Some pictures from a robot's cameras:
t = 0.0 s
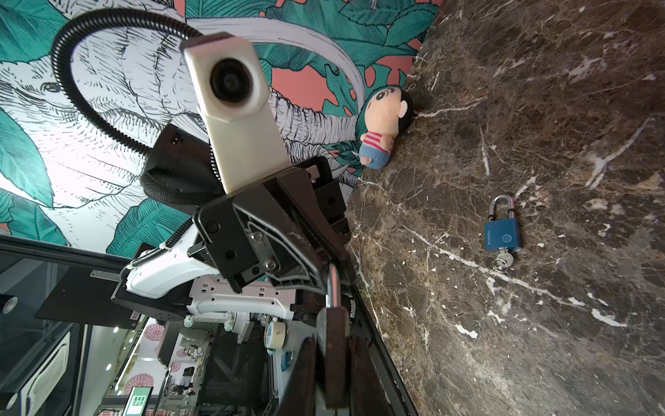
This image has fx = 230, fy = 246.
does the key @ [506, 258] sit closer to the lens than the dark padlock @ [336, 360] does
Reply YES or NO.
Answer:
NO
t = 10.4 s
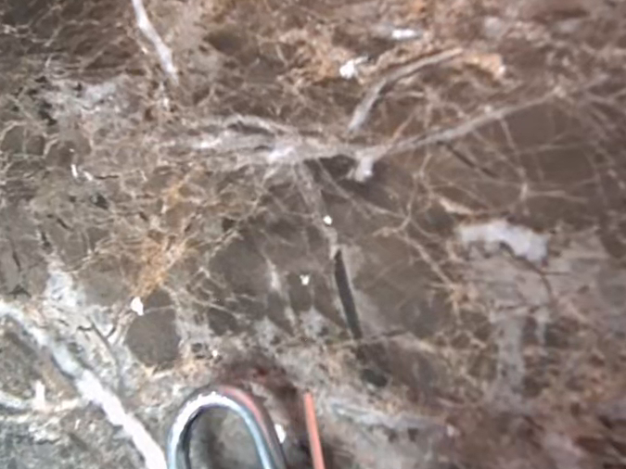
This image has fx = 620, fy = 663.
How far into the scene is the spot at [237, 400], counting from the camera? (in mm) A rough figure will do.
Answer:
125 mm
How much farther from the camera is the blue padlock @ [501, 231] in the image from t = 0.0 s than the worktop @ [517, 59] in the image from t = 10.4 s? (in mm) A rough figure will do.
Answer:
182 mm
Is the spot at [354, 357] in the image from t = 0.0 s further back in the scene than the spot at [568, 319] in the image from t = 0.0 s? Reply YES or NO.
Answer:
NO
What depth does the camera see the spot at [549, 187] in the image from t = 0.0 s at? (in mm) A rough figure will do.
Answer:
274 mm
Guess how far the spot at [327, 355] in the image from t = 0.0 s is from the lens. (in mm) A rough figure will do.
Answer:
79 mm
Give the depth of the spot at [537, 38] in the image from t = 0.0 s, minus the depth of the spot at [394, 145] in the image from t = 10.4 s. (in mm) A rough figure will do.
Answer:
212 mm
